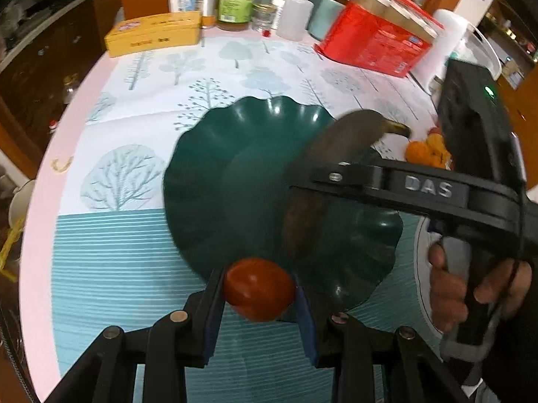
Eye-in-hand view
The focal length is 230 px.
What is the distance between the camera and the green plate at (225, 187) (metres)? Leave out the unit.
0.210
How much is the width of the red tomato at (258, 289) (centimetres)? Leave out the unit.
3.4
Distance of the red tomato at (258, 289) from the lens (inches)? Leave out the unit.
4.0
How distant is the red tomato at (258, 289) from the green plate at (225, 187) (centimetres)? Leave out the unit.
12.8
